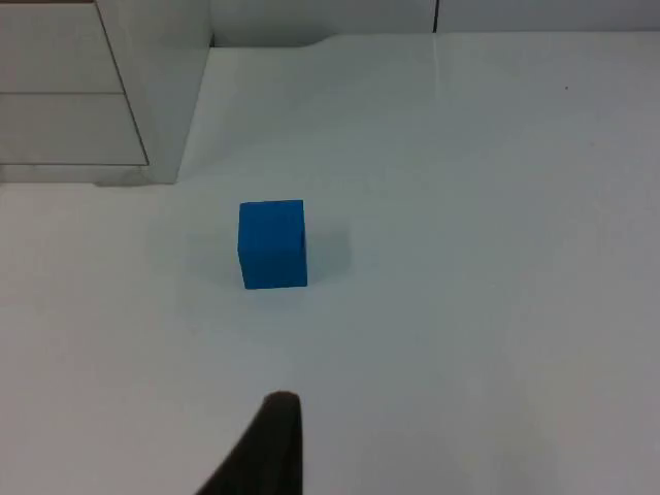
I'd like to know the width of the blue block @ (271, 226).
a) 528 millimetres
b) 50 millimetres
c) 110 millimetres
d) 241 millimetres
b)
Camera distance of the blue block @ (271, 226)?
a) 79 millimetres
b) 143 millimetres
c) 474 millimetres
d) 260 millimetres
c)
